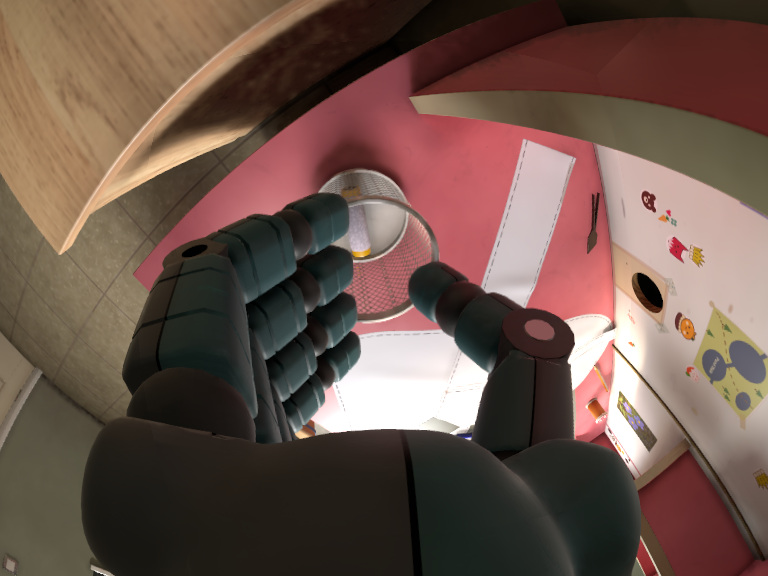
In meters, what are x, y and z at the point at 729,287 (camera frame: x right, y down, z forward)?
(0.302, 0.000, 0.155)

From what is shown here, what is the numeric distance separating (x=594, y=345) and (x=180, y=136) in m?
0.68

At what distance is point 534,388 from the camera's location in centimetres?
8.8

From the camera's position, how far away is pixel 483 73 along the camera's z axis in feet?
0.48

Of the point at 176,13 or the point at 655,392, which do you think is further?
the point at 655,392

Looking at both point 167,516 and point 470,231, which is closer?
point 167,516

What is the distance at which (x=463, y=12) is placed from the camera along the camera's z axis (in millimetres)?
362

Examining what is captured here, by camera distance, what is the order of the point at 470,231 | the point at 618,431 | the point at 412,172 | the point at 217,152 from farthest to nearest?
the point at 217,152 → the point at 618,431 → the point at 470,231 → the point at 412,172

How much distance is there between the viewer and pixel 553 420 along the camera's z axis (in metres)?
0.08

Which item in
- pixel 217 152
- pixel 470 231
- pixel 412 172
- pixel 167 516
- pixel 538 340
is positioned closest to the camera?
pixel 167 516

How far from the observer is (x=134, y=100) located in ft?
0.47

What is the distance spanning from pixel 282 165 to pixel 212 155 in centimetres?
80.9

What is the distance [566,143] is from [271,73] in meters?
0.37

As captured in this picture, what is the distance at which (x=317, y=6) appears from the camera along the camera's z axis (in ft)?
0.63

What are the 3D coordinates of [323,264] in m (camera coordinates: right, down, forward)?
(-0.028, -0.011, 0.145)

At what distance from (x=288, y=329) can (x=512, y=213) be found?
0.25m

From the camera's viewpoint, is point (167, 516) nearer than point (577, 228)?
Yes

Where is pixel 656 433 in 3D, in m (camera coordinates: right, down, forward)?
(0.519, 0.277, 0.394)

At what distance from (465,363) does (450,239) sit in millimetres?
181

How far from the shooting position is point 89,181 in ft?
0.52

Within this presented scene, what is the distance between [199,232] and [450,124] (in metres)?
0.24

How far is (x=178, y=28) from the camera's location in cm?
12.5

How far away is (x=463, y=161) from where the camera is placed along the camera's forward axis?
25.6cm
